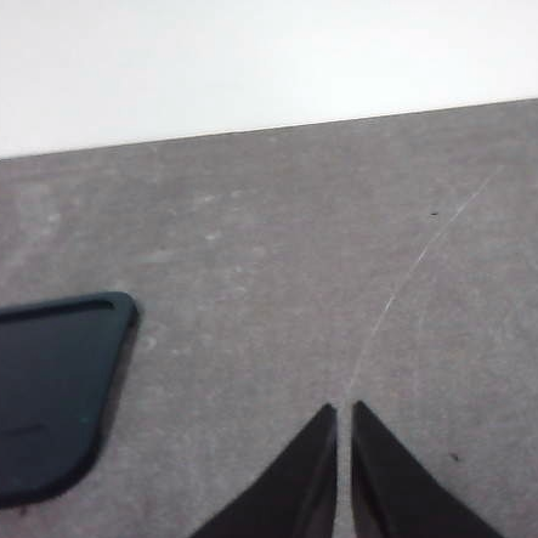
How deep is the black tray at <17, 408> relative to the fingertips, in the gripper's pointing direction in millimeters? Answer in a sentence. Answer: The approach-axis offset between the TCP and the black tray at <17, 408> is 151 millimetres.
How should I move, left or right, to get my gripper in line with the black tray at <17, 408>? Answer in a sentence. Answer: For alignment with the black tray at <17, 408>, the direction of travel is left.
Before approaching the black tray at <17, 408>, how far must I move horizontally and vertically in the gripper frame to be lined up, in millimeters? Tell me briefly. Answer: Shift 176 millimetres to the left and 96 millimetres down.
